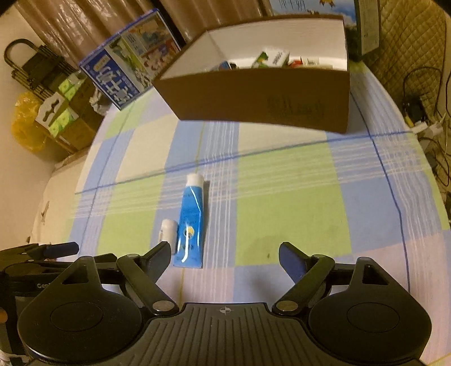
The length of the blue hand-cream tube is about 14.2 centimetres.
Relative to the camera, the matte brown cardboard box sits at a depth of 25.8 centimetres.
